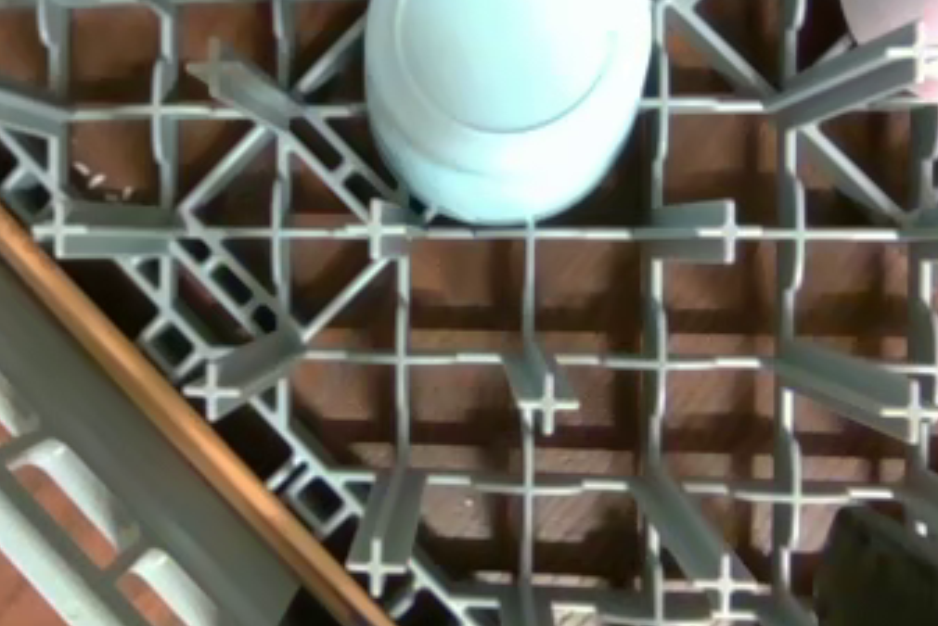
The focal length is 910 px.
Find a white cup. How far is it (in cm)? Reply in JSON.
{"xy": [513, 4], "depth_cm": 17.8}
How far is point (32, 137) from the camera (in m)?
0.293
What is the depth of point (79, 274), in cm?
29.9
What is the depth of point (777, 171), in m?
0.266
